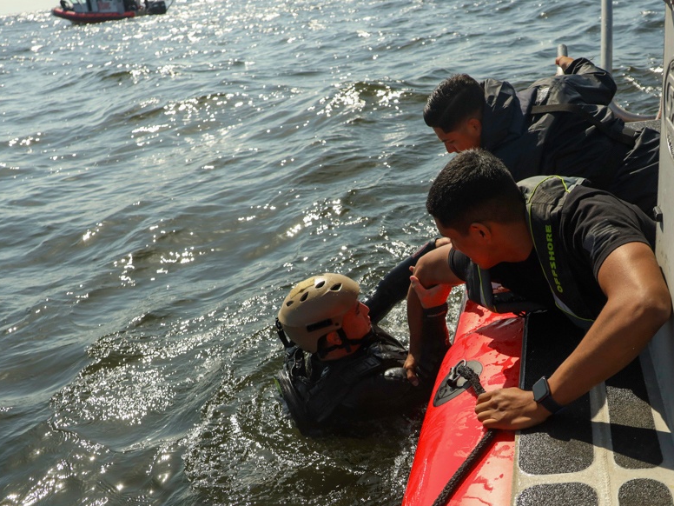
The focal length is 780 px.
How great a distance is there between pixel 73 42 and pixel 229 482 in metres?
39.3

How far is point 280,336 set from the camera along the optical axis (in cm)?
396

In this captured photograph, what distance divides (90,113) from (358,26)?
998 cm

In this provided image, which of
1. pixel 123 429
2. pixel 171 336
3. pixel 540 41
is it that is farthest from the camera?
pixel 540 41

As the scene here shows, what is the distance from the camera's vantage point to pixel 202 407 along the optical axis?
15.8ft

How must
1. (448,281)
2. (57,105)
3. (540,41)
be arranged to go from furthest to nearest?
1. (57,105)
2. (540,41)
3. (448,281)

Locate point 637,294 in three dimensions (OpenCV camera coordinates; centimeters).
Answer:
(85, 12, 223)

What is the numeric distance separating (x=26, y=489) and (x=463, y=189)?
10.2 feet

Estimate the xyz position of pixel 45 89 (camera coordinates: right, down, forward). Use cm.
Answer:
(-824, -463, 2208)

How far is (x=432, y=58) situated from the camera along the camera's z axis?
14.9 meters

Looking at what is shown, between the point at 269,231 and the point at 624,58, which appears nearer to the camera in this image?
the point at 269,231

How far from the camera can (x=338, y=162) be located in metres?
9.35

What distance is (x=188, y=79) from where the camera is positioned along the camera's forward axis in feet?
60.0

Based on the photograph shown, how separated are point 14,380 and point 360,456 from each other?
305 cm

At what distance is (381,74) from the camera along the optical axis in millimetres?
14134

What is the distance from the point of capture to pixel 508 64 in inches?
484

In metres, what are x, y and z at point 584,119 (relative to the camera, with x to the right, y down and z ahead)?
(1.23, -0.66, 3.89)

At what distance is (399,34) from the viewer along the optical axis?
19.6 metres

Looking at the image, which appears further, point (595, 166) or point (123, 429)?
point (123, 429)

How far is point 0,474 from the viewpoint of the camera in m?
4.57

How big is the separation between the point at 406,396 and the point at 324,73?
41.4 ft

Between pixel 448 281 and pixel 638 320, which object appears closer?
pixel 638 320

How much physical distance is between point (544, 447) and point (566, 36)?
13.0m
